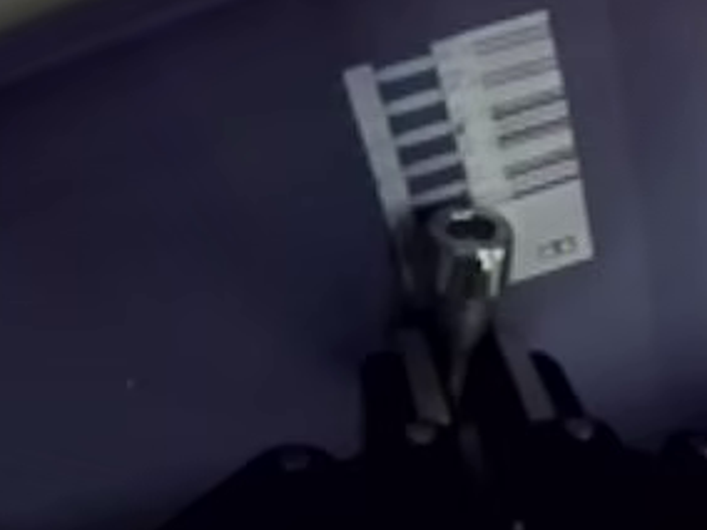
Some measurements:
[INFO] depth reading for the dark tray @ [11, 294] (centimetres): 16.6
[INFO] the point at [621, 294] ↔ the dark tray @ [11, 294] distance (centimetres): 11.6
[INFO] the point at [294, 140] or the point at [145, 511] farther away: point at [145, 511]
